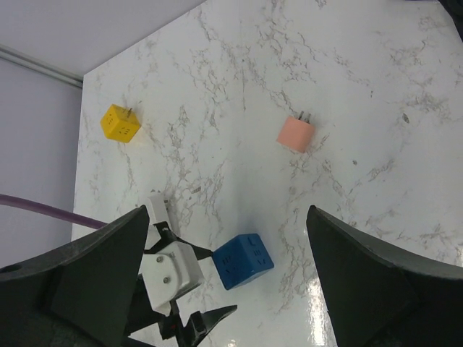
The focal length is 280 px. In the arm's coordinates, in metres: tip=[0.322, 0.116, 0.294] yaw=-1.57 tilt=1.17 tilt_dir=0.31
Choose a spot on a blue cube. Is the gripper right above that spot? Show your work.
Blue cube: pixel (241, 260)
Spot straight below the gripper: (352, 224)
Offset right in the image ≈ -0.137 m
Offset up in the image ≈ -0.048 m
Image right, in the arm's axes = (cos(yaw), sin(yaw)) = (cos(-1.57), sin(-1.57)) = (0.001, -1.000)
Image up, in the arm's axes = (-sin(yaw), cos(yaw)) = (1.000, 0.001)
Move = offset right × image right + offset up × image up = -0.137 × (0.001, -1.000) + (-0.048) × (1.000, 0.001) = (-0.048, 0.137) m
Target = tip + move = (0.322, 0.116) + (-0.048, 0.137) = (0.274, 0.253) m
Length of the move = √((-0.048)² + 0.137²) = 0.145 m
Lined up (within 0.02 m)? 0.145 ≥ 0.02, so no
